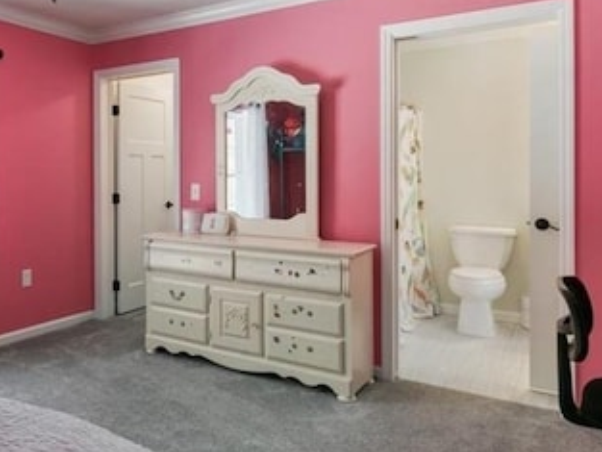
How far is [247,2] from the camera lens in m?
3.70

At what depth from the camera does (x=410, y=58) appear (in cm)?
500

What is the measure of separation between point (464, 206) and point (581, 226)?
6.30 feet

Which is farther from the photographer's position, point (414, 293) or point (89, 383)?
point (414, 293)

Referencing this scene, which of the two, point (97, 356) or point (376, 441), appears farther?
point (97, 356)

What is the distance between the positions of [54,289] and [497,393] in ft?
10.0

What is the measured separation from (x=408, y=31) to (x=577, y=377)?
2043mm

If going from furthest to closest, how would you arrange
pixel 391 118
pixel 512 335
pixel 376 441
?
pixel 512 335
pixel 391 118
pixel 376 441

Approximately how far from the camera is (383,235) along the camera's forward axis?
3507 millimetres

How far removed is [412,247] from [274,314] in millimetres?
1916

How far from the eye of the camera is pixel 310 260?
321cm

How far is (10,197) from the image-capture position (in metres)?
3.63

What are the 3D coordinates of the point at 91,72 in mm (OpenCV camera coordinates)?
(-1758, -1298, 4270)

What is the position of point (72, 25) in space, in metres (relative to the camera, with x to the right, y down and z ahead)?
(-1.81, -1.60, 3.97)

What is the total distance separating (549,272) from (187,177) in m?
2.35

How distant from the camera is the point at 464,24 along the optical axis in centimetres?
323

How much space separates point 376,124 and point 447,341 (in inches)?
71.2

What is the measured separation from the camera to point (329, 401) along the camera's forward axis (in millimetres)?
3163

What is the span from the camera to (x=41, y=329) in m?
3.95

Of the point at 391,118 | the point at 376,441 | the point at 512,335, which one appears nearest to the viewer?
the point at 376,441

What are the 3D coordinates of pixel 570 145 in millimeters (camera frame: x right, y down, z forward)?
(1309, -427, 3108)

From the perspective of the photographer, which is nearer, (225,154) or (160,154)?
(225,154)

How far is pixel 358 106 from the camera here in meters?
3.52
